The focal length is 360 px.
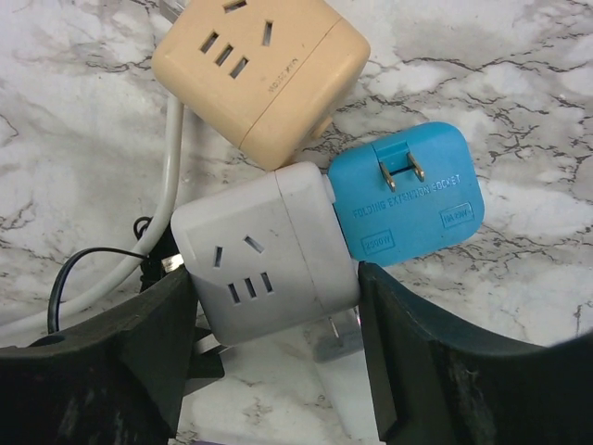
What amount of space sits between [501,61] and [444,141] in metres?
0.053

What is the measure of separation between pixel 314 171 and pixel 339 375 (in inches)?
3.76

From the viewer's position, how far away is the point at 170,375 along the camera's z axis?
10.5cm

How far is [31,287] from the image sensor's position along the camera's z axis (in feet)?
0.635

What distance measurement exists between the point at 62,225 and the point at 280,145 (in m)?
0.137

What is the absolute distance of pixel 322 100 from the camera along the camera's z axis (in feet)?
0.397

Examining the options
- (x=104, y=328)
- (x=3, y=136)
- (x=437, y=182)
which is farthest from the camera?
(x=3, y=136)

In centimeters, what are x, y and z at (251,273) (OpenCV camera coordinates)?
(-1.7, 1.8, 13.1)

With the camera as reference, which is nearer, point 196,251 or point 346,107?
point 196,251

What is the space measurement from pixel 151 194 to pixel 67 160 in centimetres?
4.6

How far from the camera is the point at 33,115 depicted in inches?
7.11

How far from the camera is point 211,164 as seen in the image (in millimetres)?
181

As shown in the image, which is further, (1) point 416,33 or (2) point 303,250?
(1) point 416,33

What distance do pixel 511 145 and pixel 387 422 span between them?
14.3 centimetres

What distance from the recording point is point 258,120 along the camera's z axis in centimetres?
12.1

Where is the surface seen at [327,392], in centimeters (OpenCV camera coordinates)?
(1.3, 7.9, 17.1)

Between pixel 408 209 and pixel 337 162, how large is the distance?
0.038m

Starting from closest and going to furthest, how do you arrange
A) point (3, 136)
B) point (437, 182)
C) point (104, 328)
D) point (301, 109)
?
point (104, 328) < point (301, 109) < point (437, 182) < point (3, 136)

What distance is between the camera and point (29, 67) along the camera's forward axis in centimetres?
17.7

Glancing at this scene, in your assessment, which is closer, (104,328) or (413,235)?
(104,328)

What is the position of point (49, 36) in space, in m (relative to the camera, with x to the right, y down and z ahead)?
(-0.122, -0.092, 0.175)

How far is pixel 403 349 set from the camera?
0.090 metres

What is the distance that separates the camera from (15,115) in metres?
0.181
